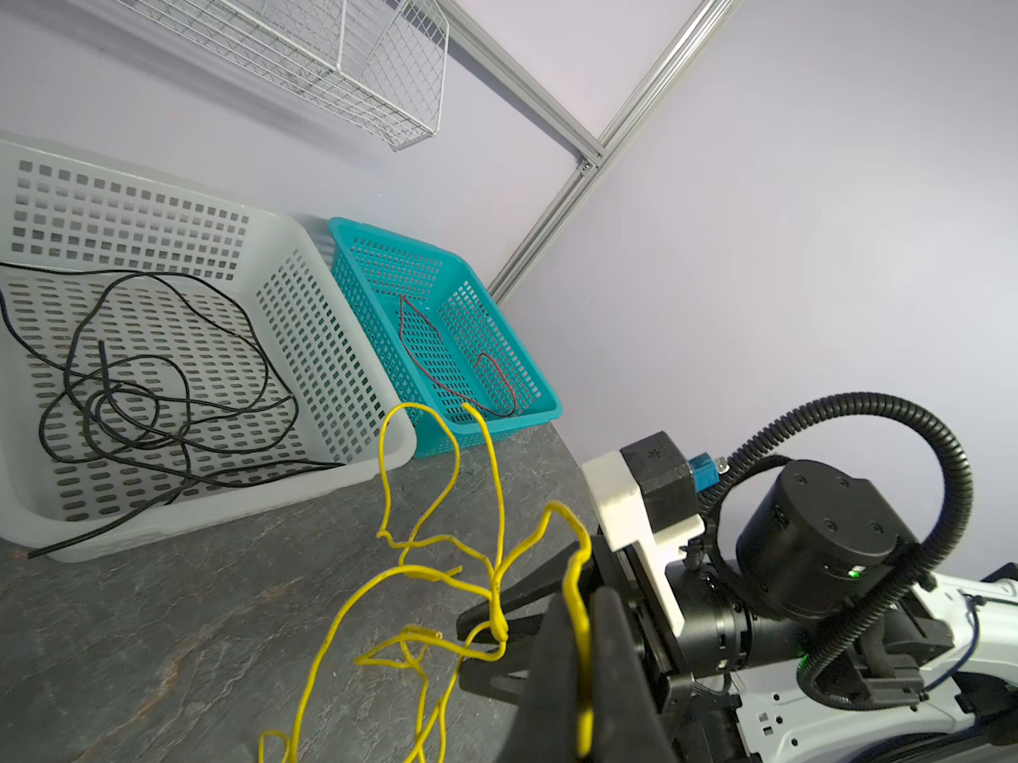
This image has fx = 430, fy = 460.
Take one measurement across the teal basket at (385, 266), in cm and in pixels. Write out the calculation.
True size ≈ 36.1 cm
Edge pixels: (365, 224), (504, 437)
Size in the image = √((504 − 365)² + (437 − 224)²) = 254 px
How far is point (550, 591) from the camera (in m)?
0.231
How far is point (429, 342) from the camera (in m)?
0.735
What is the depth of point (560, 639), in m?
0.077
